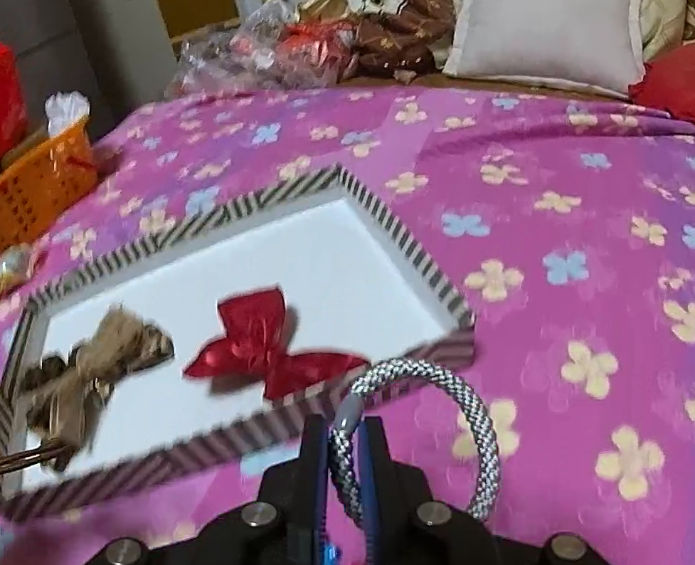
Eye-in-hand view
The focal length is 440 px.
Looking through the camera, the surface at (138, 94) is about 60.8 inches away.
From the viewpoint of this photo, the surface at (30, 548) is 7.3 inches away.
Comparing how far the surface at (311, 344) and the surface at (602, 121) are from the camera, the nearer is the surface at (311, 344).
Measured from the camera, the closer of the surface at (149, 349) and the surface at (207, 454) is the surface at (207, 454).
The distance between the lens and the surface at (510, 344) is 10.0 inches.
The actual distance between the surface at (207, 454) and the surface at (149, 349) is close to 4.6 inches.
